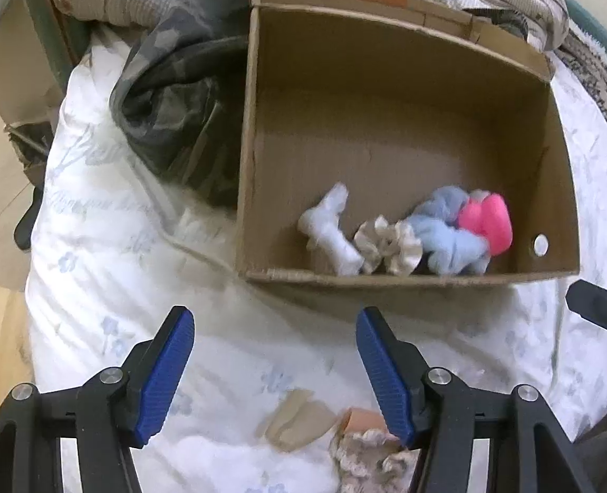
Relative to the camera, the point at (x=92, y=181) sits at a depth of 26 centimetres.
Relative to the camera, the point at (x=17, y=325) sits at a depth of 45 centimetres.
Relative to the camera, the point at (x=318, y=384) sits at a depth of 22 centimetres.
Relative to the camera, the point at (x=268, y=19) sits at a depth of 19 centimetres.
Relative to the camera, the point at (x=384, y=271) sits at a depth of 26 centimetres.
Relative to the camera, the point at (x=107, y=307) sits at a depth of 21 centimetres.
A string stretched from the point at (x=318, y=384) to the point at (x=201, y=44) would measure 33 centimetres.
